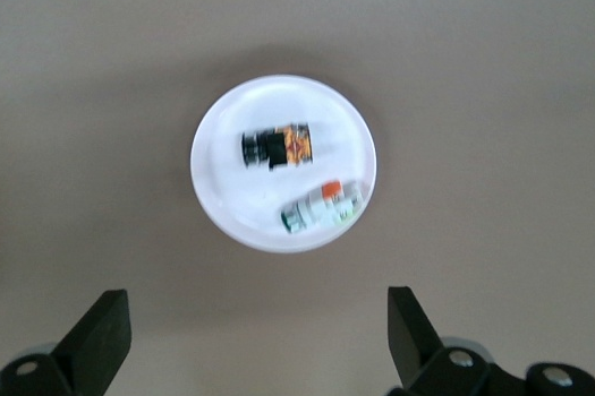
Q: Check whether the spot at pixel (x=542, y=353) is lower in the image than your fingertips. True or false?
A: true
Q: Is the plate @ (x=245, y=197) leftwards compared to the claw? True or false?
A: true
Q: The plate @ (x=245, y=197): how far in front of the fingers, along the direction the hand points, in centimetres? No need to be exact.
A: 30
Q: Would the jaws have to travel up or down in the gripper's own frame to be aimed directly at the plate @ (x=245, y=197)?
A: down
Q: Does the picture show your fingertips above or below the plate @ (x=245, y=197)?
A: below
